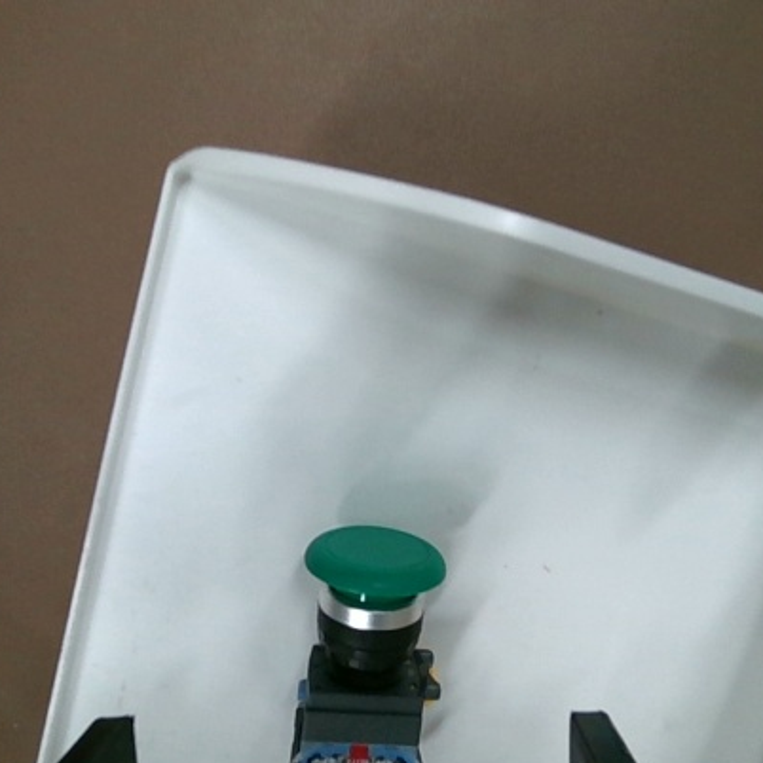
Q1. What distance is the green button at x=378, y=568 from the camera at, in cm? Round it. Spell it out.
A1. nineteen centimetres

Q2. Before the grasp: does the green button at x=378, y=568 fit within a 2 centimetres grip aperture? (yes/no)
A2. no

